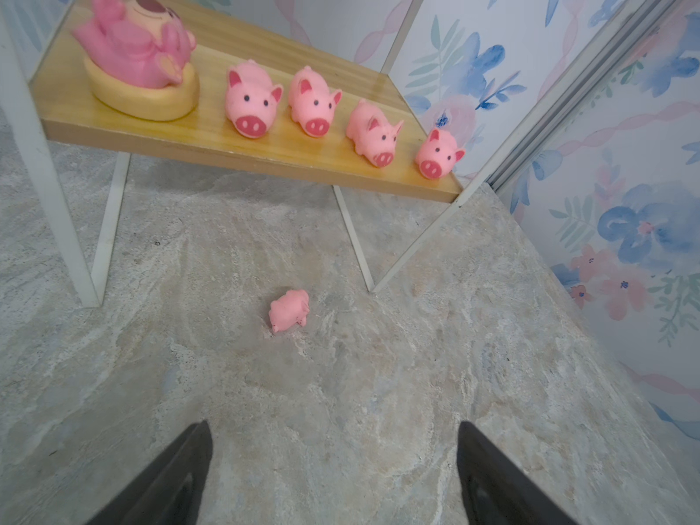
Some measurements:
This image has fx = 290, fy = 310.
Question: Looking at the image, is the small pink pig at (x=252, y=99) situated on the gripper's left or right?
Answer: left

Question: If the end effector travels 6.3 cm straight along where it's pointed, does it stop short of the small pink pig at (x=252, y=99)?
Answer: yep

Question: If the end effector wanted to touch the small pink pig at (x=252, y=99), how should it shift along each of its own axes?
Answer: left 4.6 cm, up 9.2 cm, forward 13.1 cm

